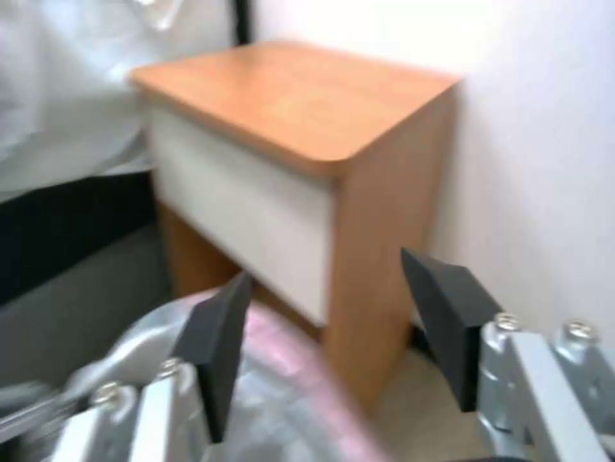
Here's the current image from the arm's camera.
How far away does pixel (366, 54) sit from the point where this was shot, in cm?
~55.7 cm
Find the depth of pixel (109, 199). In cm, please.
~54.6 cm
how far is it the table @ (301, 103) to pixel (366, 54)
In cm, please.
~25.0 cm
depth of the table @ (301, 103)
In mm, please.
~371 mm
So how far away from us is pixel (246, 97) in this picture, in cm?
~38.3 cm
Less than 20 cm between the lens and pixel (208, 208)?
nope
